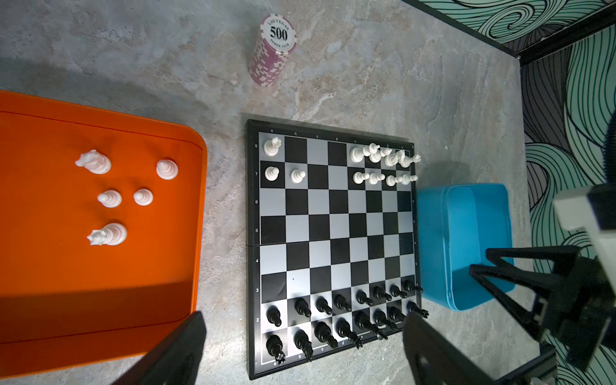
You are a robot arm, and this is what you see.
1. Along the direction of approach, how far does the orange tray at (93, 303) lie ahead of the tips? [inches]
3.2
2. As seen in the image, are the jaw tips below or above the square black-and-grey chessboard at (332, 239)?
below
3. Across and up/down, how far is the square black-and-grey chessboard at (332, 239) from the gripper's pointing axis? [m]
0.042 to the right; 0.093 down
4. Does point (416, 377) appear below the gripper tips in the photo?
yes
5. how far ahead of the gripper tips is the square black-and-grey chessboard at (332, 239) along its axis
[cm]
17.9
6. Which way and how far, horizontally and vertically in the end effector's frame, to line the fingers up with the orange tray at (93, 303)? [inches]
7.8 to the left; 3.4 down
